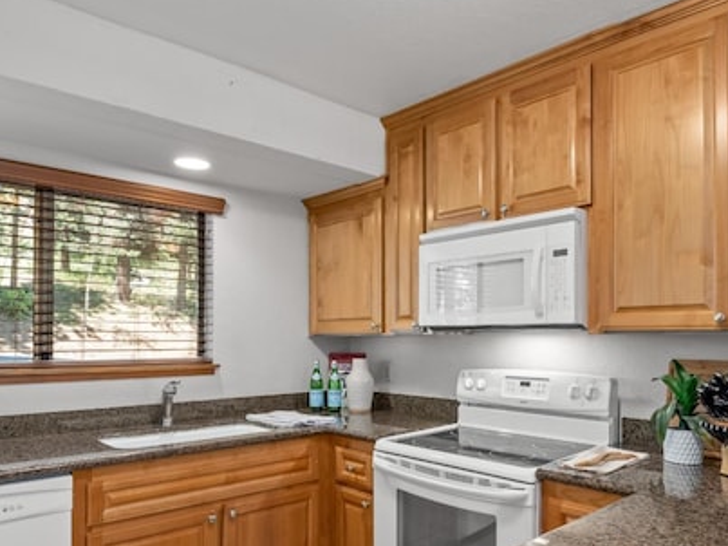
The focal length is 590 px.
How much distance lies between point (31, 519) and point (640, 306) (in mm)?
2125

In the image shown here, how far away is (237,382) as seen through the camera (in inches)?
123

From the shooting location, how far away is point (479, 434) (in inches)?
96.8

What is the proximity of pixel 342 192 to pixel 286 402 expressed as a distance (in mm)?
1202

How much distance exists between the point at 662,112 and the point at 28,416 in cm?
267

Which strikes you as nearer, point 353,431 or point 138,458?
point 138,458

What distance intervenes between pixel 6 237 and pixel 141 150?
0.66m

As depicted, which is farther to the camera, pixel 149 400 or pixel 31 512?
pixel 149 400

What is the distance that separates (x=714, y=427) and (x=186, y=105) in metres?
2.07

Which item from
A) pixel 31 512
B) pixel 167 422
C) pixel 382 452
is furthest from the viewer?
pixel 167 422

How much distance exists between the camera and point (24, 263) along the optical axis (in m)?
2.57

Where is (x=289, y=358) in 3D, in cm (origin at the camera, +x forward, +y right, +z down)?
(335, -42, 50)

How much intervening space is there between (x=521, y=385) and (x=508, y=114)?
1111mm

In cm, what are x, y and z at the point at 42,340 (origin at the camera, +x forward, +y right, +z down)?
(257, -137, 30)

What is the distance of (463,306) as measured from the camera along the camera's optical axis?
241 centimetres

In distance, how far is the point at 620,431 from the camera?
2.21 metres

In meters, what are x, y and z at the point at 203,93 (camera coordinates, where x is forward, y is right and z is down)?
(2.32, -0.60, -0.66)

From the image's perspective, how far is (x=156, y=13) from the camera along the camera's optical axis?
2070mm

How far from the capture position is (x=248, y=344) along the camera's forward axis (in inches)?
126

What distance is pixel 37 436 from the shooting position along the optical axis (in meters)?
2.44

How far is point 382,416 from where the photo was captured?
3008 millimetres

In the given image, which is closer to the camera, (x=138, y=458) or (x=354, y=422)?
(x=138, y=458)

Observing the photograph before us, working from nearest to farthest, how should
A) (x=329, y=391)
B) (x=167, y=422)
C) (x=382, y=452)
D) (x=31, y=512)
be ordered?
(x=31, y=512) → (x=382, y=452) → (x=167, y=422) → (x=329, y=391)
